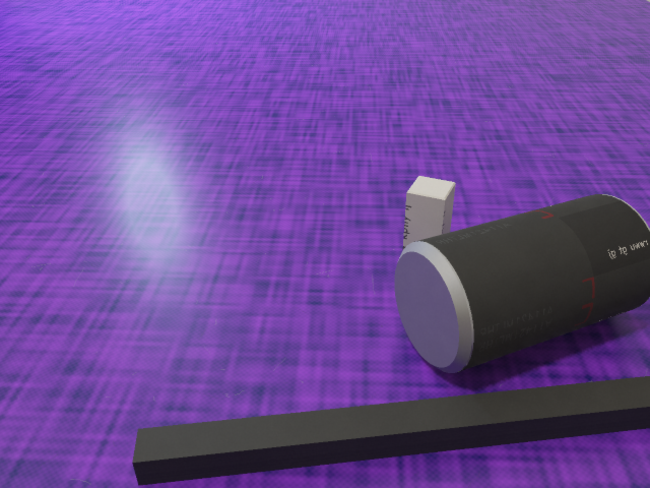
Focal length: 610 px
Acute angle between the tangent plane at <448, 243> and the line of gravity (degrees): 83 degrees
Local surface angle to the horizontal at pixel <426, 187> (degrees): 0 degrees
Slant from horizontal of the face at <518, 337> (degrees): 84 degrees
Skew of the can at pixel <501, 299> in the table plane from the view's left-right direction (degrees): 24 degrees
